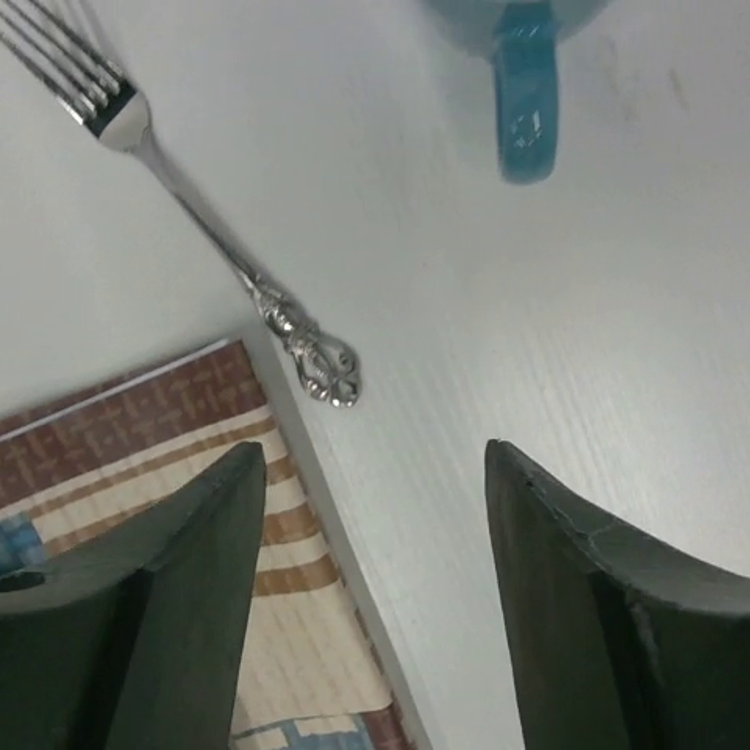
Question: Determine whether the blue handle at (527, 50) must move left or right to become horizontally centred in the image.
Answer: left

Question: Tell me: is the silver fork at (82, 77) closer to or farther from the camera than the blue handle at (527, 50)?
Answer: farther

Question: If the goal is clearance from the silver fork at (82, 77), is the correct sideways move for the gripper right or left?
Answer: right

